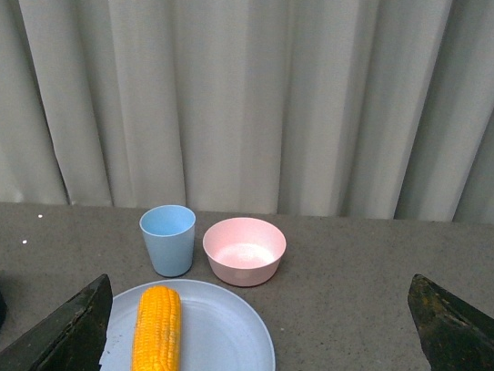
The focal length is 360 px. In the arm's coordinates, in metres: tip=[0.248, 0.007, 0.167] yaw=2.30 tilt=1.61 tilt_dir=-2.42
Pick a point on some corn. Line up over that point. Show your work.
Corn: at (156, 334)
Going straight down, the gripper lands: below the image
Error right in the image ≈ -0.085 m
Error up in the image ≈ 0.194 m
Image right, in the arm's axes = (cos(yaw), sin(yaw)) = (cos(2.30), sin(2.30)) = (-0.666, 0.746)
Image up, in the arm's axes = (-sin(yaw), cos(yaw)) = (-0.746, -0.666)
Move = error right * image right + error up * image up = -0.085 * (-0.666, 0.746) + 0.194 * (-0.746, -0.666) = (-0.088, -0.193) m
Goal = tip + move = (0.248, 0.007) + (-0.088, -0.193) = (0.160, -0.186) m
Length of the move = sqrt((-0.088)^2 + (-0.193)^2) = 0.212 m
Lined up before moving (within 0.02 m)? 0.212 >= 0.02, so no
